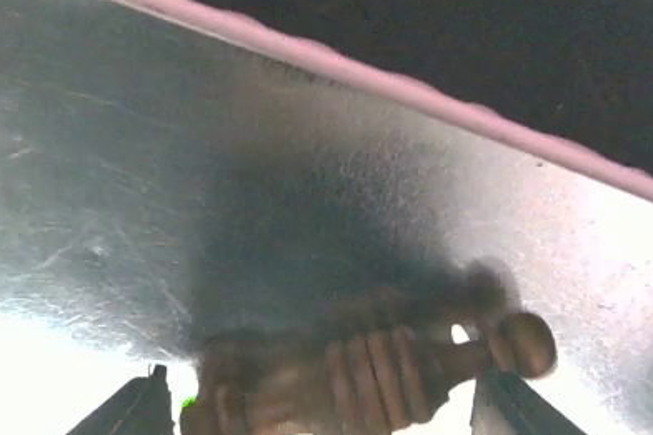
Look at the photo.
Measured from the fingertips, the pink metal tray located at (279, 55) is 0.059m away.
